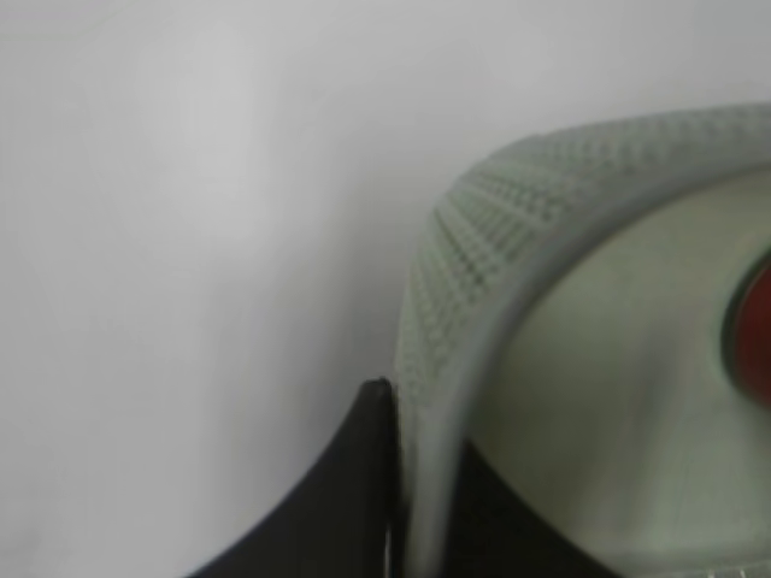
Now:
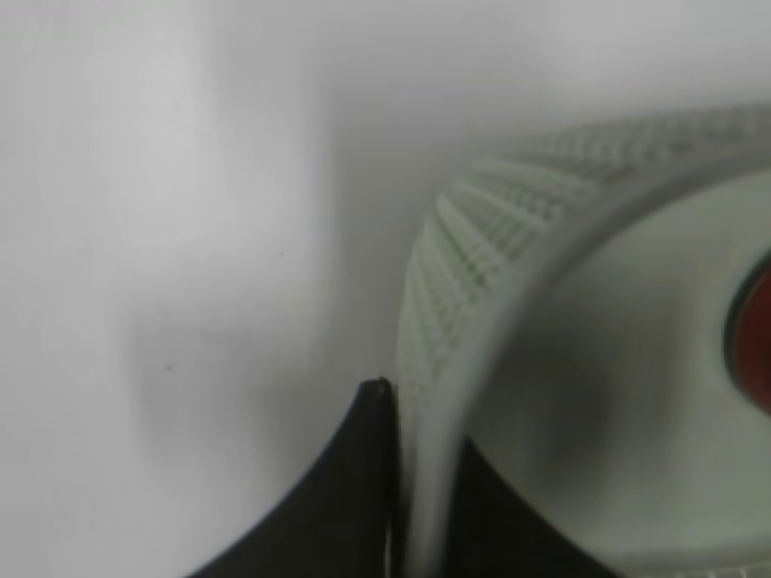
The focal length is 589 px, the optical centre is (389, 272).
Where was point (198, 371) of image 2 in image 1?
out of view
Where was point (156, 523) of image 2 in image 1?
[219, 56]
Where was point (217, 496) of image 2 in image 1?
[267, 40]
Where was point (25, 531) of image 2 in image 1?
[119, 46]
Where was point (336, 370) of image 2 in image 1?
out of view
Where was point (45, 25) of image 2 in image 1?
out of view
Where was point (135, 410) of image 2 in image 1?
out of view
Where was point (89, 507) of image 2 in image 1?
[171, 32]
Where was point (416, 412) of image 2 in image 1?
on the gripper
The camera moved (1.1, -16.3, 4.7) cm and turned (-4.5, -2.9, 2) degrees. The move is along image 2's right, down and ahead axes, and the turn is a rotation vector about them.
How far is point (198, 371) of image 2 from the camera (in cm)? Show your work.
Same point in image 1: out of view, so can't triangulate
Depth by eye ≈ 15.4 cm
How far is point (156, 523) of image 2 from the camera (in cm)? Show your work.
Same point in image 1: (219, 56)
Lens distortion: small
Without the rotation = (219, 56) rotated by (4.5, 2.9, -2) degrees = (238, 11)
Parallax in y = 11 − 523 = -512 px
Pixels from centre = 11 − 272 = -261 px
Depth = (focal length × move down − pixels from centre × move ahead) ÷ parallax = (589 × (-16.3) − (-261) × 4.7) ÷ (-512) = (-9600.7 − (-1226.7)) ÷ (-512) = -8374 ÷ (-512) = 16.4 cm
